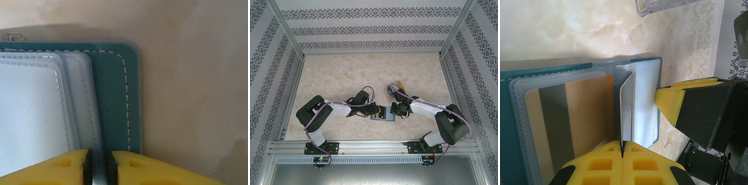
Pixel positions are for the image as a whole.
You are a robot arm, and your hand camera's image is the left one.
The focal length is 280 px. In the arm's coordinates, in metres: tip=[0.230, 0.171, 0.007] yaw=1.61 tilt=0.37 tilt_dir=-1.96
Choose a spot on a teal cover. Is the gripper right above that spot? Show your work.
Teal cover: at (118, 88)
Where the gripper would land: (102, 161)
Offset right in the picture ≈ 0.005 m
Offset up in the picture ≈ 0.028 m
Picture right, in the arm's axes = (cos(yaw), sin(yaw)) = (cos(1.61), sin(1.61)) = (-0.039, 0.999)
Picture up, in the arm's axes = (-sin(yaw), cos(yaw)) = (-0.999, -0.039)
Move = offset right · picture right + offset up · picture up = 0.005 · (-0.039, 0.999) + 0.028 · (-0.999, -0.039) = (-0.028, 0.004) m
Target = tip + move = (0.230, 0.171) + (-0.028, 0.004) = (0.202, 0.175) m
Distance to move = √((-0.028)² + 0.004²) = 0.028 m
Lined up (within 0.02 m)? 0.028 ≥ 0.02, so no
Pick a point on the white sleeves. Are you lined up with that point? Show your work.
White sleeves: at (0, 109)
Where the gripper would land: (102, 161)
Offset right in the picture ≈ -0.035 m
Offset up in the picture ≈ 0.015 m
Picture right, in the arm's axes = (cos(yaw), sin(yaw)) = (cos(1.61), sin(1.61)) = (-0.039, 0.999)
Picture up, in the arm's axes = (-sin(yaw), cos(yaw)) = (-0.999, -0.039)
Move = offset right · picture right + offset up · picture up = -0.035 · (-0.039, 0.999) + 0.015 · (-0.999, -0.039) = (-0.014, -0.036) m
Target = tip + move = (0.230, 0.171) + (-0.014, -0.036) = (0.216, 0.135) m
Distance to move = √((-0.014)² + (-0.036)²) = 0.039 m
Lined up (within 0.02 m)? 0.039 ≥ 0.02, so no
